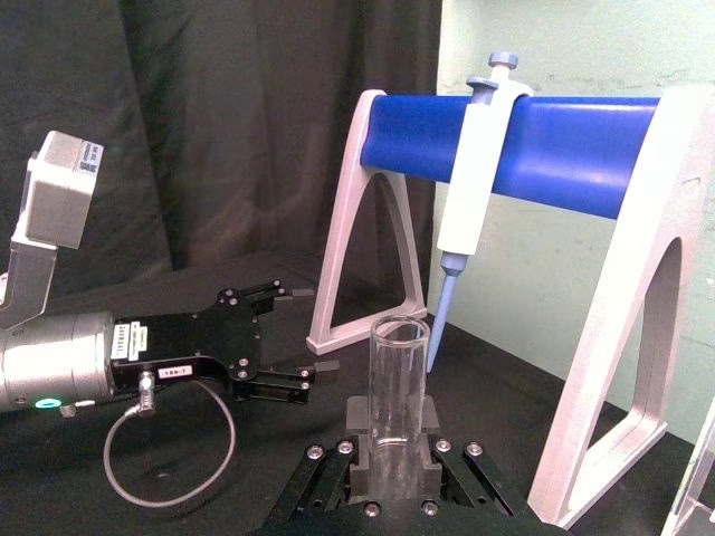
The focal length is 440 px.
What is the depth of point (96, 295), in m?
0.635
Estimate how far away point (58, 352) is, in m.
0.266
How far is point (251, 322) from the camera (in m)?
0.330
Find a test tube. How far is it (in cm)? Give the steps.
Location: (400, 480)
Opposite edges: (369, 406), (421, 408)
Size in pixels = √((421 - 369)² + (408 - 406)²) = 52 px
Actual size ≈ 1.6 cm
Distance = focal length × actual size / size in pixels = 440 × 1.6 / 52 = 13.5 cm
